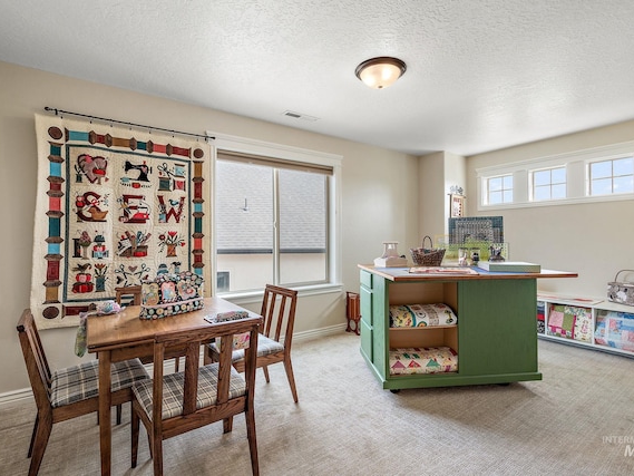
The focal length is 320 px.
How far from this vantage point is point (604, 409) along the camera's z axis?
7.28 feet

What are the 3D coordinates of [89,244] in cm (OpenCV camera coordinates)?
(-178, 5, 260)

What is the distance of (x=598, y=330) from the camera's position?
3359 mm

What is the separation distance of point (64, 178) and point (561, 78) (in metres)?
3.95

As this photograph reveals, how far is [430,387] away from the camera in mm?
2558

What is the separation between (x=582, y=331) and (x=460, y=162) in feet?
9.06

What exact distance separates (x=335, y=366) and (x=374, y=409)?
0.81 metres

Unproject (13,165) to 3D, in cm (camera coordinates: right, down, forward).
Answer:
(-219, -52, 241)

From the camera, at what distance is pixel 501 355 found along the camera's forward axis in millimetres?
2528

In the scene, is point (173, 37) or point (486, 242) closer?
point (173, 37)

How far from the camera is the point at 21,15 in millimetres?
1911

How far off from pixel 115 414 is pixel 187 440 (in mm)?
679

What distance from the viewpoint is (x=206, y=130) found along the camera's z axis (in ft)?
10.5

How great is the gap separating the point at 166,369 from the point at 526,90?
13.3 feet

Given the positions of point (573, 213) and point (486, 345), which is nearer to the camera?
point (486, 345)

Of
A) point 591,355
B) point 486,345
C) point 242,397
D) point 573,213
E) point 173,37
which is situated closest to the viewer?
point 242,397

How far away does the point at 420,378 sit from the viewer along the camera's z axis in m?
2.50

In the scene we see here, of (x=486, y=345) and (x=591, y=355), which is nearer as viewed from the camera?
(x=486, y=345)

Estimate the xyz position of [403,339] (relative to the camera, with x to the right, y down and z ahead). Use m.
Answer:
(0.76, 0.89, 2.82)

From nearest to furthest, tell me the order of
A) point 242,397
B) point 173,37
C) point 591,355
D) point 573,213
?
point 242,397 < point 173,37 < point 591,355 < point 573,213

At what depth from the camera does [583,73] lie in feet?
8.02

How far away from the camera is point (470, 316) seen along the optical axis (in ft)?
8.25

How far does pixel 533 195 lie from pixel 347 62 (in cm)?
344
